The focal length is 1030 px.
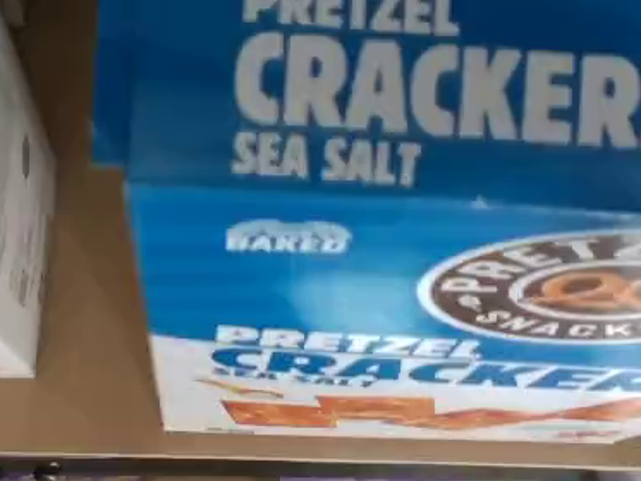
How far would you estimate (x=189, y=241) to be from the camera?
0.135 metres

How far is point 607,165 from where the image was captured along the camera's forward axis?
0.123 metres

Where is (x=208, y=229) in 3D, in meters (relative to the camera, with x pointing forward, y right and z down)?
(0.130, -0.014, -0.001)

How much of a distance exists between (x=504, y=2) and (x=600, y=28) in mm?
11

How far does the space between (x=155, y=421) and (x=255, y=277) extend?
0.178 m

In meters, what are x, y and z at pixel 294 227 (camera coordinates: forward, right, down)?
(0.129, -0.003, -0.002)

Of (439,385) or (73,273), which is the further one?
(73,273)

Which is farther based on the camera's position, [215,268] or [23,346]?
[23,346]

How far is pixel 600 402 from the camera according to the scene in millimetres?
240

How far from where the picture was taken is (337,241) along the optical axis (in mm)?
134

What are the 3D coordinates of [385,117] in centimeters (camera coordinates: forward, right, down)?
(12.0, 0.7, -1.4)

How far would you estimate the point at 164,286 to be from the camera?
6.12 inches

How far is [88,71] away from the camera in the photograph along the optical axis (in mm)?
336

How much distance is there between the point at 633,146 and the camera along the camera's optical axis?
124 mm

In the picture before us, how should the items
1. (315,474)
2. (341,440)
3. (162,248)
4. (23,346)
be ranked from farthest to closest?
(315,474), (341,440), (23,346), (162,248)

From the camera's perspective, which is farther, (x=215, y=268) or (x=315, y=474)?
(x=315, y=474)

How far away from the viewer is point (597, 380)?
0.216 meters

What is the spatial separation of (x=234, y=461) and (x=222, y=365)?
12.0 cm

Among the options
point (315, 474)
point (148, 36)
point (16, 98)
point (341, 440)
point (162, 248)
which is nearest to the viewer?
point (148, 36)

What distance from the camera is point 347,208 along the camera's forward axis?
0.404 ft

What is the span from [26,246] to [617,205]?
0.639 ft

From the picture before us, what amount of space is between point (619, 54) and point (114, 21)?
5.8cm
